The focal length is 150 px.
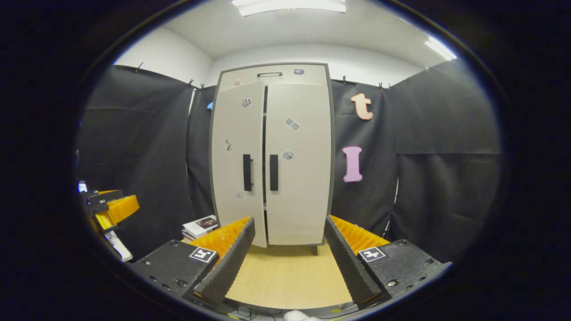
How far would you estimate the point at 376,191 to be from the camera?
101.9cm

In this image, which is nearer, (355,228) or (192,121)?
(355,228)

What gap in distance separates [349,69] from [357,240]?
1557mm

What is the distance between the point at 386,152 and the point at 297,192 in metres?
0.941

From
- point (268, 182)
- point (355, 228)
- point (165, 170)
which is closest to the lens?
point (355, 228)

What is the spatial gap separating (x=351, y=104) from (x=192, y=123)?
1.370 metres

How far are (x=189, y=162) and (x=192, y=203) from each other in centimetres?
41.8

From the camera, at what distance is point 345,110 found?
1.028 m

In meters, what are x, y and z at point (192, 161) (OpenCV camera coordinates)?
(-0.800, -0.023, 1.026)

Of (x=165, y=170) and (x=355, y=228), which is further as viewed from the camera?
(x=165, y=170)

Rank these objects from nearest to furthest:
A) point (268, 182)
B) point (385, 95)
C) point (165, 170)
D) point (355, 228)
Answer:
point (355, 228) < point (268, 182) < point (165, 170) < point (385, 95)

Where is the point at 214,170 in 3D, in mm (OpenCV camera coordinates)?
(-299, 28, 541)

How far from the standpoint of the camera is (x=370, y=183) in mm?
1023

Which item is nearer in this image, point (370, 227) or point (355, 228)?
point (355, 228)

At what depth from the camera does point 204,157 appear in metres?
1.035

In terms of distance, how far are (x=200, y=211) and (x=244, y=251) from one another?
1.276 meters

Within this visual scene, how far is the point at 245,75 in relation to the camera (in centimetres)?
53.3

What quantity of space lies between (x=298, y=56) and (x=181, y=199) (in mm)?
1870

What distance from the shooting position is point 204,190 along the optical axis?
1054 mm

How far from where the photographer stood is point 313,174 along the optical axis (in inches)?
20.72

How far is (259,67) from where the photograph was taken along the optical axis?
52.8 centimetres

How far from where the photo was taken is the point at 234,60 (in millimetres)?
1137

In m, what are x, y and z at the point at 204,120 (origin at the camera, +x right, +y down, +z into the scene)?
(-0.692, -0.417, 1.019)
